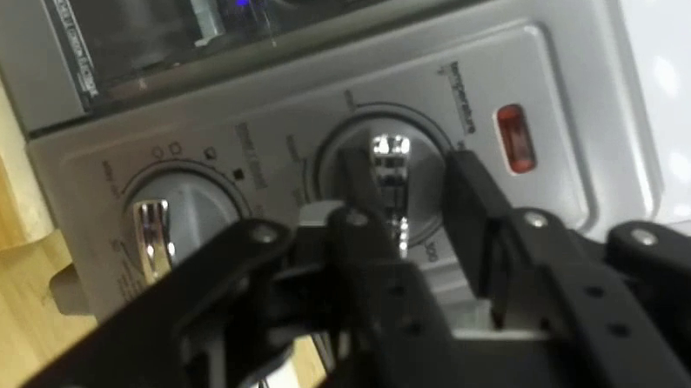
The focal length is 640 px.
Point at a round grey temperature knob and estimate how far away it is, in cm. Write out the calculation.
Position in the image: (183, 208)
Edges: (136, 242), (216, 182)
Span in the image = sqrt((216 - 136)^2 + (242 - 182)^2) = 100 px
Actual span ≈ 2.7 cm
Depth = focal length * actual span / span in the image = 640 * 2.7 / 100 = 17.3 cm
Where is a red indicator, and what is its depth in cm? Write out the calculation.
Position in the image: (508, 117)
Edges: (506, 105), (526, 171)
Span in the image = sqrt((526 - 506)^2 + (171 - 105)^2) = 69 px
Actual span ≈ 1.9 cm
Depth = focal length * actual span / span in the image = 640 * 1.9 / 69 = 17.6 cm
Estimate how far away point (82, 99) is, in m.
0.187
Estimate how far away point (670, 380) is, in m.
0.076
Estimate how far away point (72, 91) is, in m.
0.186
